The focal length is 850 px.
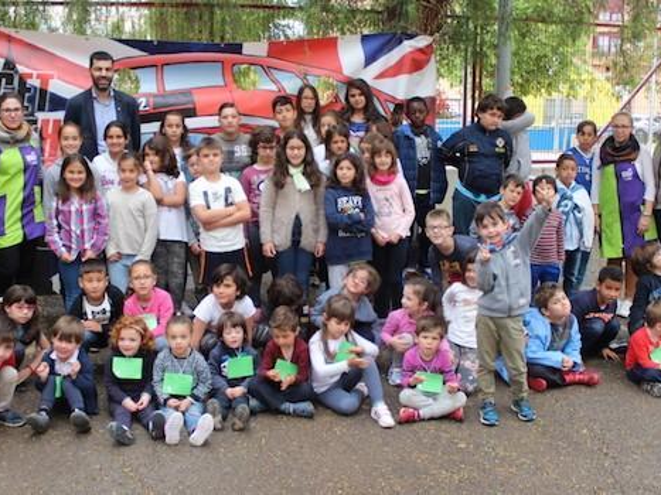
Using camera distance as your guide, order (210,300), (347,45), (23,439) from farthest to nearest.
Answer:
1. (347,45)
2. (210,300)
3. (23,439)

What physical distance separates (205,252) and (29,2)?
9.33 ft

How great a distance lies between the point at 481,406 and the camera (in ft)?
15.1

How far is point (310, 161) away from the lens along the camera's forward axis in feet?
17.9

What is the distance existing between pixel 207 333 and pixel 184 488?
1384mm

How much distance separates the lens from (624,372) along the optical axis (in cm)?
534

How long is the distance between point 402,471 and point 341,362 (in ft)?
2.73

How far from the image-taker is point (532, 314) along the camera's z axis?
520cm

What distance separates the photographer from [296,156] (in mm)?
5434

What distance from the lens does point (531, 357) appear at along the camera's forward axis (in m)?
5.05

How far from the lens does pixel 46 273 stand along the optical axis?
18.0ft

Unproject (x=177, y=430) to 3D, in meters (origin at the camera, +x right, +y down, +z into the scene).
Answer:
(-0.75, 0.90, 4.14)

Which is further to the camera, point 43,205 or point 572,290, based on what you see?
point 572,290

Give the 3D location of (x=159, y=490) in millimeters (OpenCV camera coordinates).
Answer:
(-750, 1063, 3709)

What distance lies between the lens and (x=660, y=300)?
17.3ft

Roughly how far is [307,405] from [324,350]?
0.32 m

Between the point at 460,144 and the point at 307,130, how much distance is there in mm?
1107

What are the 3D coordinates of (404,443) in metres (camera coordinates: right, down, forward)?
(0.37, 0.98, 4.27)

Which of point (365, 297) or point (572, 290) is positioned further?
point (572, 290)

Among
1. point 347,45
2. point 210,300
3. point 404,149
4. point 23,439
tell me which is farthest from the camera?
point 347,45

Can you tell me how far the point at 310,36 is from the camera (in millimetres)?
7498

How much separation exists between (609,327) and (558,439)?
1.45m

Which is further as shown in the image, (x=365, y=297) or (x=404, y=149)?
(x=404, y=149)
